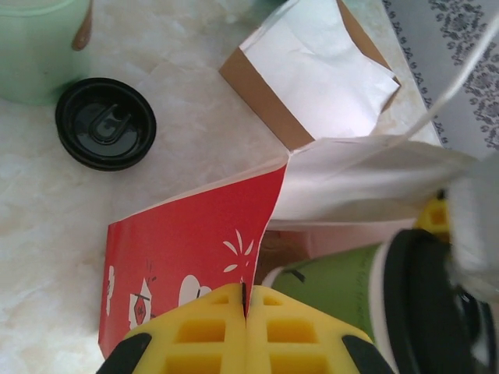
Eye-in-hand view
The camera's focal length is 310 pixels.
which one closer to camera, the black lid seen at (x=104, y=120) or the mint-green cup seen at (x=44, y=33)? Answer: I'd say the mint-green cup.
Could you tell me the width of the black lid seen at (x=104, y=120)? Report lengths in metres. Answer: The black lid seen at (x=104, y=120): about 0.087 m.
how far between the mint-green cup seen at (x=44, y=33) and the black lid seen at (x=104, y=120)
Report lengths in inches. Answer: Straight line: 4.2 in.
